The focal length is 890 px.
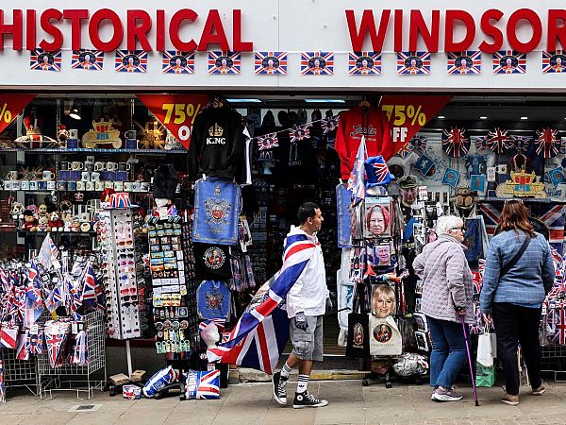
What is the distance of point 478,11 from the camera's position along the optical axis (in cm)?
909

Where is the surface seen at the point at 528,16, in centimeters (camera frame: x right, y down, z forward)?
(249, -199, 903)

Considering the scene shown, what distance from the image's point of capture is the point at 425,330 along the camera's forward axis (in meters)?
8.70

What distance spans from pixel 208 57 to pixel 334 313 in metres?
3.38

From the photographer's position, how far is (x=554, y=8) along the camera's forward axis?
905cm

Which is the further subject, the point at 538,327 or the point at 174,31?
the point at 174,31

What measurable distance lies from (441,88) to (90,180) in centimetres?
399

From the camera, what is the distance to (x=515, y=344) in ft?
24.8

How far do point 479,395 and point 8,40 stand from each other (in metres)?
5.91

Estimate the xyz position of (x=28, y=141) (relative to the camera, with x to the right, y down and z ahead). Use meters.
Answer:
(-2.85, -0.80, 10.06)

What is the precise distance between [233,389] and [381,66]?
361 cm

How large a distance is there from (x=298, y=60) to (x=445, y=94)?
1652mm

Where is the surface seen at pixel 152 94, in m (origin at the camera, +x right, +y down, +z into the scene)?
(-1.41, -1.26, 9.64)

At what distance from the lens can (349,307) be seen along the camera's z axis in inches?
368

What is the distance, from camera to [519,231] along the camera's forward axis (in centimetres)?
749

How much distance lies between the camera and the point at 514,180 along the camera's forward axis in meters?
9.97

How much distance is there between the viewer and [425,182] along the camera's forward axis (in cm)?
992

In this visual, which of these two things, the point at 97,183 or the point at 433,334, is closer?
the point at 433,334

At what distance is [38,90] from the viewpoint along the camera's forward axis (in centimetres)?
968

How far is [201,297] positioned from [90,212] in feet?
5.97
